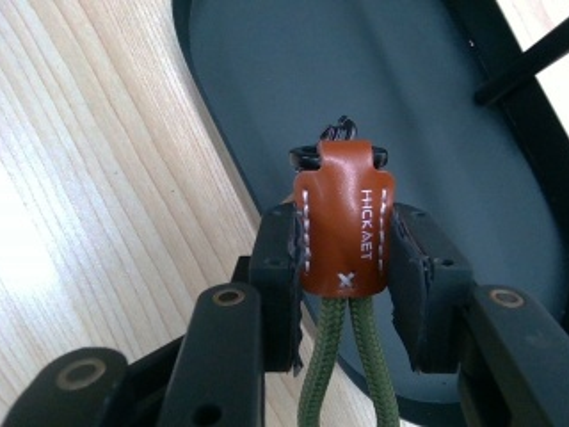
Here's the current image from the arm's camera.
(1) the depth at the spot at pixel (331,116) in centimeters?
Solution: 21.3
(2) For the log: distance between the spot at pixel (331,116) and the spot at pixel (139,248) in centimeters?
Solution: 12.5
(3) Between the spot at pixel (534,148) and the spot at pixel (440,310), which is at greater depth?
Solution: spot at pixel (534,148)
(4) What is the true 3D distance from the spot at pixel (448,31) to the spot at pixel (41,152) in centimeters?
Solution: 23.5
(5) Say the depth of the spot at pixel (432,159). In centimeters, please.
Solution: 21.2
(6) If I drew a straight line from the spot at pixel (534,148) to the spot at pixel (440,310), how long would it be in centimeters?
Solution: 18.2
(7) Camera distance of the spot at pixel (139,248) in centimeters?
Solution: 20.8
(8) what is distance of the spot at pixel (448,31) to the camera
In centimeters, please.
Solution: 21.7
